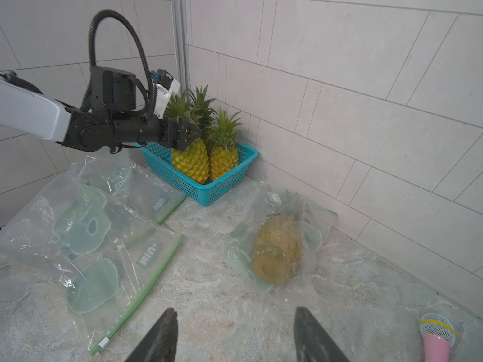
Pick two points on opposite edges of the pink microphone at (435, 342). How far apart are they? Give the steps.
Physical span ≈ 5.6 cm
Edge pixels: (423, 344), (454, 340)
Apparent span = √((454 - 423)² + (344 - 340)²) = 31 px
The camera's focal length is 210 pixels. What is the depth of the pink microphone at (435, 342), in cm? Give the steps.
Depth = focal length · physical span / apparent span = 210 · 5.6 / 31 = 37.9 cm
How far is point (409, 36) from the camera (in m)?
0.353
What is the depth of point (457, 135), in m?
0.371
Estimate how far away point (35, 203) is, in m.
0.437
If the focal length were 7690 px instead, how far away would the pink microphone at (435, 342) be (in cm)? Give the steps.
Depth = focal length · physical span / apparent span = 7690 · 5.6 / 31 = 1389.2 cm
